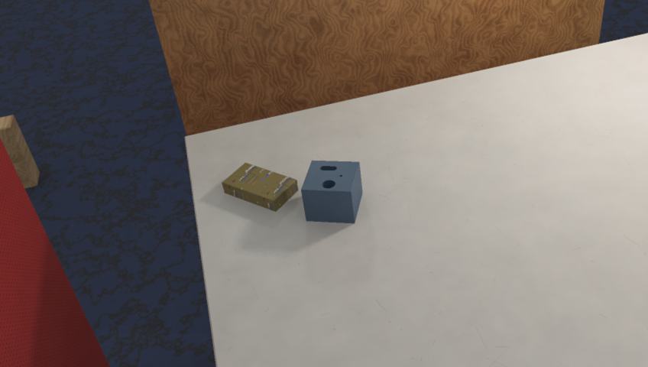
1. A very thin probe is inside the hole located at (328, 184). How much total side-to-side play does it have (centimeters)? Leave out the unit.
2.0
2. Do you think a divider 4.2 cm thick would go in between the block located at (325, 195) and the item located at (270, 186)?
No
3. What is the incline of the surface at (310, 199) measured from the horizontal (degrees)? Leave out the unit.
90
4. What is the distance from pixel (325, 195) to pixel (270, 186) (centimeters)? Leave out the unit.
11.7
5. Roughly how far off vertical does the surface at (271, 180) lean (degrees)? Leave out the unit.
90
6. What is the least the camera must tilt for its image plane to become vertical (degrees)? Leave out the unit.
37
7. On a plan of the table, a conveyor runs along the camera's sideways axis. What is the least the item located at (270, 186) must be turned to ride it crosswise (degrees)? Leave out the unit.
51
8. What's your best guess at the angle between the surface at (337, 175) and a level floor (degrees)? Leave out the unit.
1
